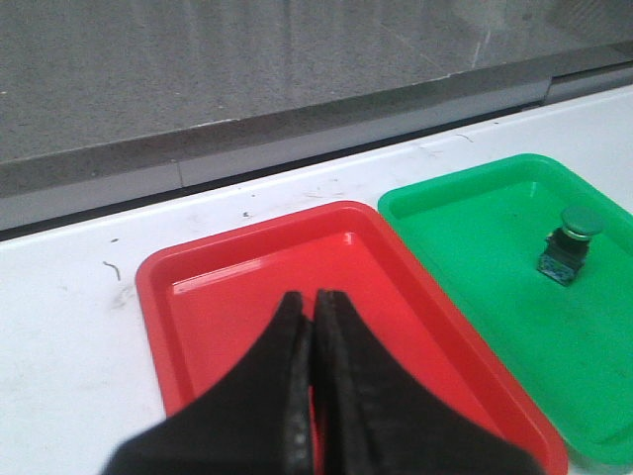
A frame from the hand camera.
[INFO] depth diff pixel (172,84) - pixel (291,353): 52.2cm
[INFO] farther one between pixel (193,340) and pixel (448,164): pixel (448,164)
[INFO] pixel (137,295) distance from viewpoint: 48.3cm
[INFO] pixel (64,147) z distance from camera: 50.2cm
